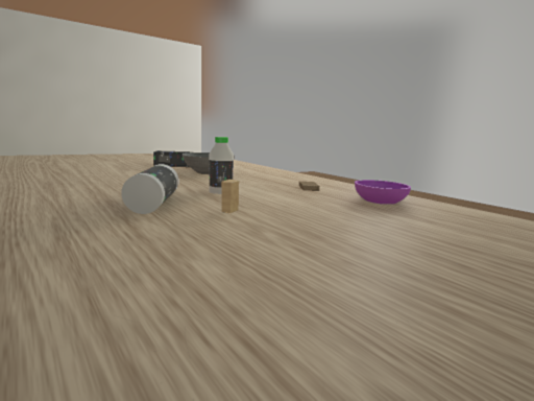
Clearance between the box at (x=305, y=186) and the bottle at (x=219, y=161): 18 centimetres
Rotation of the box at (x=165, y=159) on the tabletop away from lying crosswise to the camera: 4 degrees
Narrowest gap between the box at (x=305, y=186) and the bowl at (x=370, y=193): 9 centimetres
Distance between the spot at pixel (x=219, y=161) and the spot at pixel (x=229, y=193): 17 centimetres
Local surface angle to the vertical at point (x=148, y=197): 0 degrees
